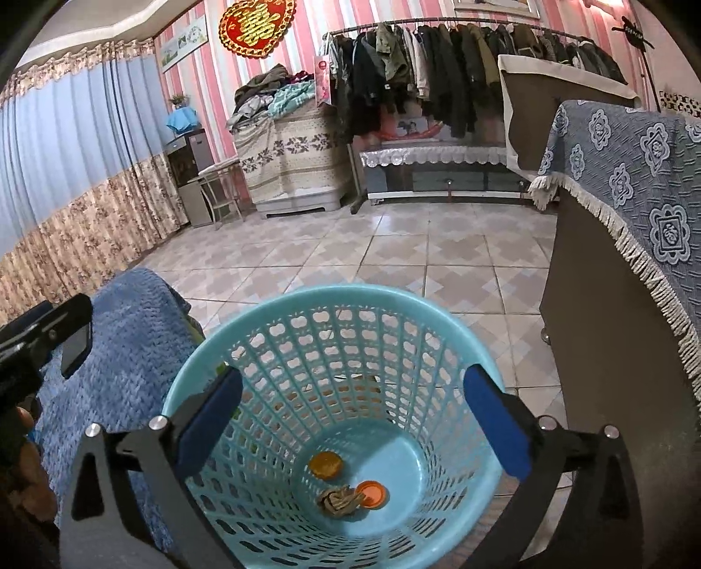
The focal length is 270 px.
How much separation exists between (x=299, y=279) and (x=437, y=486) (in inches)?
44.05

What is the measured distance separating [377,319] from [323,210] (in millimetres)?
1882

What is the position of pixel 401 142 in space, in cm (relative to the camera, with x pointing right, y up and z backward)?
(36.7, 107.1, -176.9)

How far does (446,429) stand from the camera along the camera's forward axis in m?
0.219

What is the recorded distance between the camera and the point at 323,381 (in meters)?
0.316

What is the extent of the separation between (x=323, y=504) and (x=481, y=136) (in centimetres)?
213.4

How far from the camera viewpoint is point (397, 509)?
0.816ft

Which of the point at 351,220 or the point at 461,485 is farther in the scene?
the point at 351,220

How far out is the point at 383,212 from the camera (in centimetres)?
174.8

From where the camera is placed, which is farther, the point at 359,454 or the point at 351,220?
the point at 351,220

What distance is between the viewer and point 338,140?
174.9 cm

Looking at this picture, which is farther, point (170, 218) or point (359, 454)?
point (170, 218)

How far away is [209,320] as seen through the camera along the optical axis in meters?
1.115

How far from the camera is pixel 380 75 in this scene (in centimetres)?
128.0

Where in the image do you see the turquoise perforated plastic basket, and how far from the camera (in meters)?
[438, 315], 0.202 meters

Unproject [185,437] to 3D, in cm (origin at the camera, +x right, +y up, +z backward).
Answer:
(-4.9, -4.5, -5.9)

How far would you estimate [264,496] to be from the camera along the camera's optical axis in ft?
0.693

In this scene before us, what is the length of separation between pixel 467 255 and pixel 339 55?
1.420m

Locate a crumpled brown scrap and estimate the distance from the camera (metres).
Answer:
(340, 501), 0.245 metres
